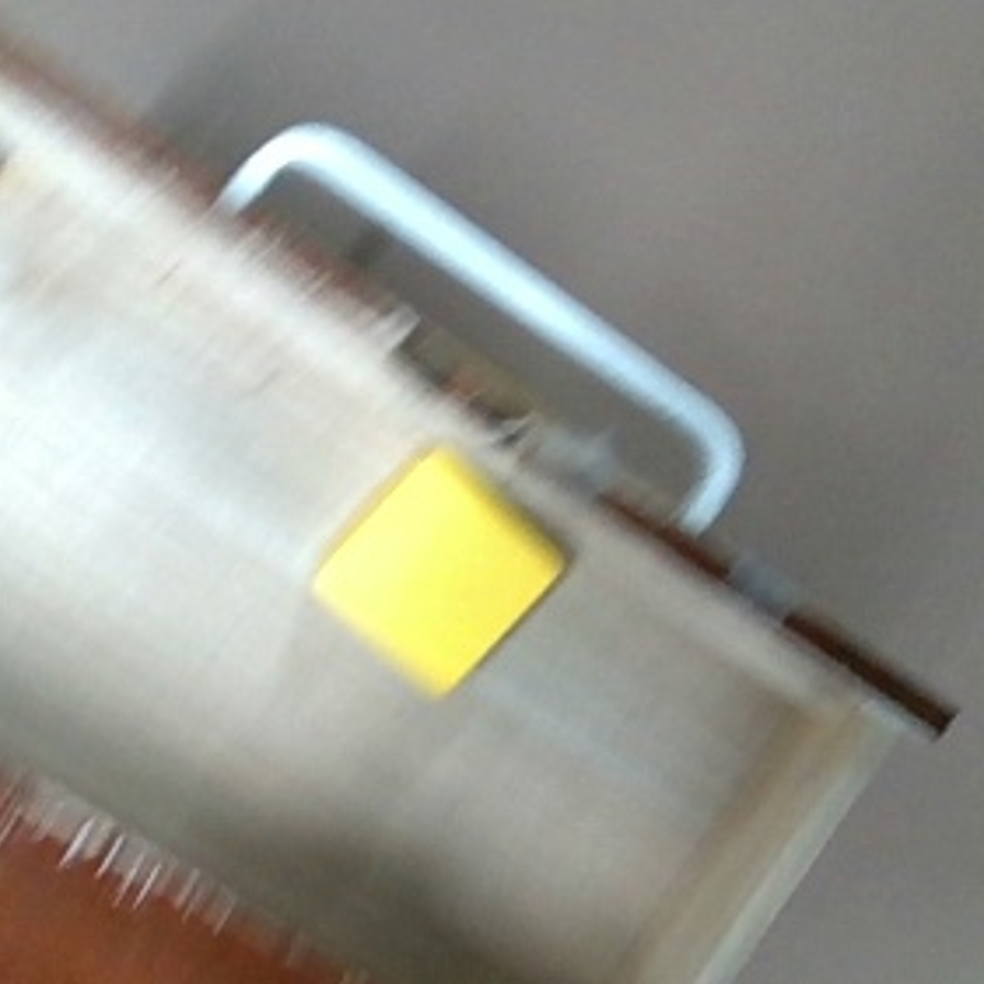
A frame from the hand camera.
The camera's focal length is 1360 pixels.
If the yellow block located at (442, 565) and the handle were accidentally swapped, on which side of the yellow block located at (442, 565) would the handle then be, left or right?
left
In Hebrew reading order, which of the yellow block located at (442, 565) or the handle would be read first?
the handle
